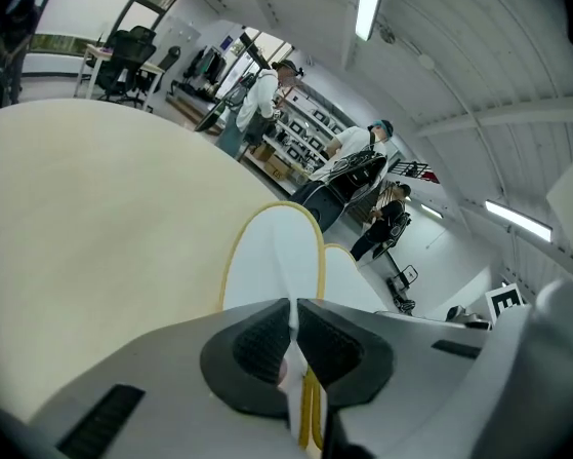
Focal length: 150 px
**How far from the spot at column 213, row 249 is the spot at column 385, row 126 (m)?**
1.723

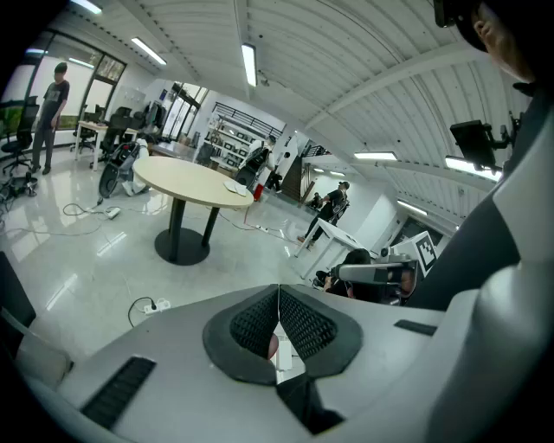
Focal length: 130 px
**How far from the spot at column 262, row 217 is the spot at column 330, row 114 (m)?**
2.717

